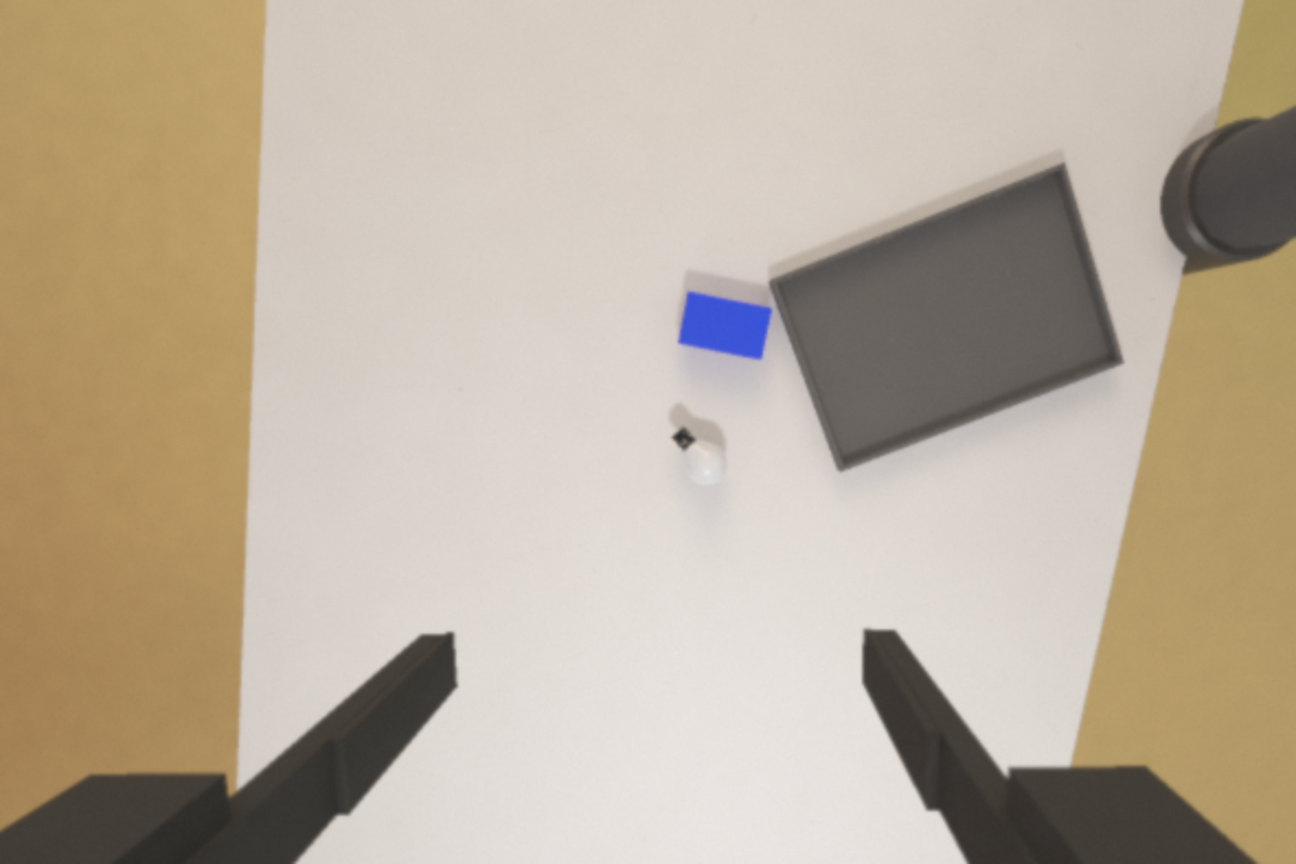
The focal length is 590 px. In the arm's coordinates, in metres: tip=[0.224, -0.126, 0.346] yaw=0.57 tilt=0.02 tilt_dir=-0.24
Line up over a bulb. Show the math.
Bulb: pixel (700, 457)
Where the gripper would land: (691, 455)
Offset right in the picture ≈ 0.006 m
Offset up in the picture ≈ -0.002 m
Picture right, in the arm's axes = (cos(yaw), sin(yaw)) = (cos(0.57), sin(0.57)) = (0.842, 0.540)
Picture up, in the arm's axes = (-sin(yaw), cos(yaw)) = (-0.540, 0.842)
Move = offset right × picture right + offset up × picture up = 0.006 × (0.842, 0.540) + (-0.002) × (-0.540, 0.842) = (0.006, 0.002) m
Goal = tip + move = (0.224, -0.126) + (0.006, 0.002) = (0.230, -0.124) m
Distance to move = √(0.006² + 0.002²) = 0.006 m
Lined up before moving (within 0.02 m)? 0.006 < 0.02, so yes
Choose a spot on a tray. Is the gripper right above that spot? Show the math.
Tray: pixel (948, 319)
Where the gripper would land: (691, 455)
Offset right in the picture ≈ 0.180 m
Offset up in the picture ≈ 0.089 m
Picture right, in the arm's axes = (cos(yaw), sin(yaw)) = (cos(0.57), sin(0.57)) = (0.842, 0.540)
Picture up, in the arm's axes = (-sin(yaw), cos(yaw)) = (-0.540, 0.842)
Move = offset right × picture right + offset up × picture up = 0.180 × (0.842, 0.540) + 0.089 × (-0.540, 0.842) = (0.104, 0.172) m
Goal = tip + move = (0.224, -0.126) + (0.104, 0.172) = (0.328, 0.046) m
Distance to move = √(0.104² + 0.172²) = 0.201 m
Lined up (within 0.02 m)? 0.201 ≥ 0.02, so no
